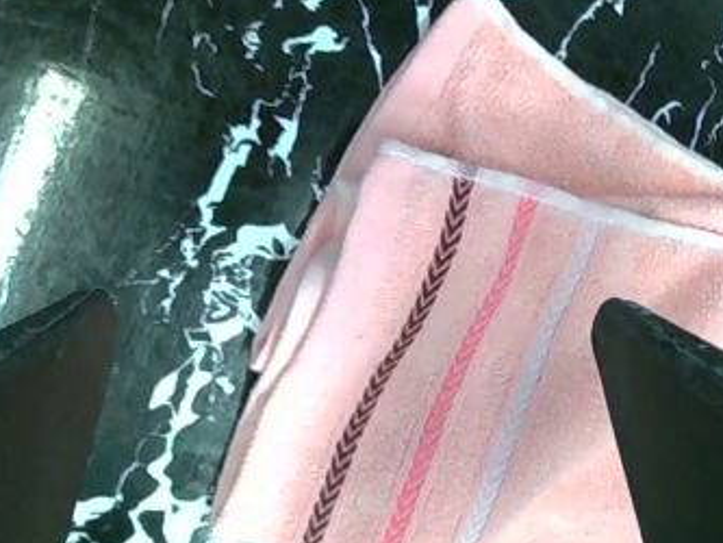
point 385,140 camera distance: 12 in
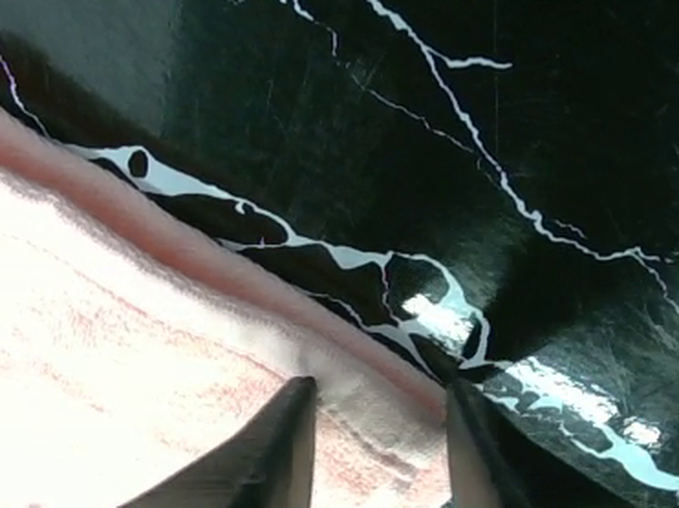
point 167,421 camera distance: 7 in
